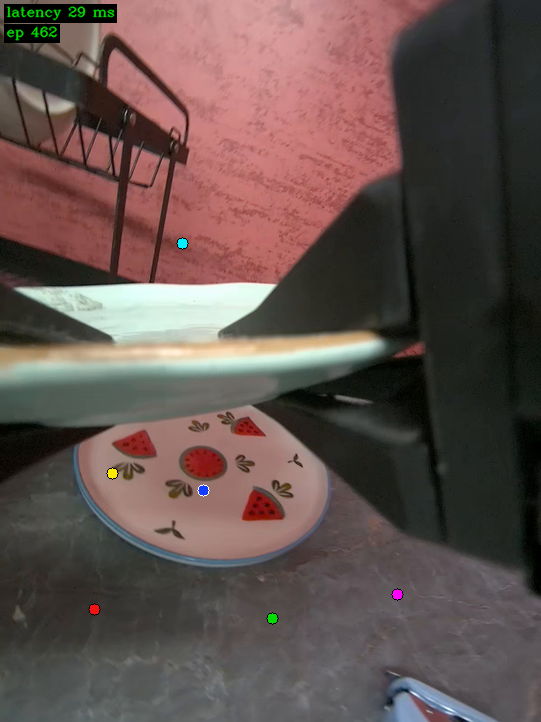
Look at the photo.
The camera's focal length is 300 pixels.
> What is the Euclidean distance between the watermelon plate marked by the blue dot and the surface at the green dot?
0.098 m.
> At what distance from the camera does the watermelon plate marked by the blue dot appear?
0.241 m.
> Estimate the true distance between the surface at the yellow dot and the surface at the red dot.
0.090 m.
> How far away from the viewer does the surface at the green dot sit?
0.181 m.
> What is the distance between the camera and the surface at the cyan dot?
0.587 m.
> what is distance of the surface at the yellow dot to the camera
0.230 m.
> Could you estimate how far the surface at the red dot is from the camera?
0.159 m.
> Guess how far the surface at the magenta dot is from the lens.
0.219 m.
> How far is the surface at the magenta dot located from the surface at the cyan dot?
0.592 m.
